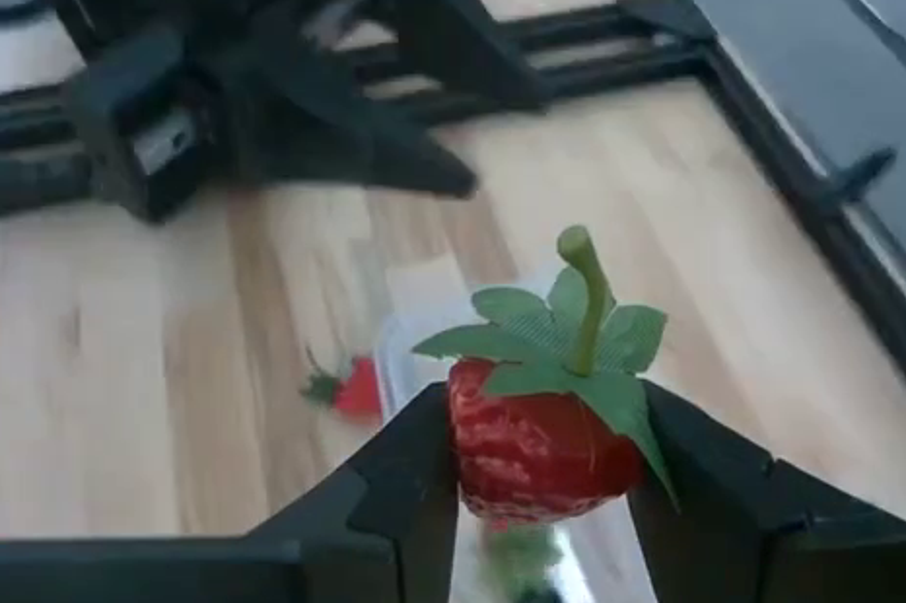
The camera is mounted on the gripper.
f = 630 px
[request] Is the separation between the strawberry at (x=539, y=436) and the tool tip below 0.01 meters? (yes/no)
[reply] no
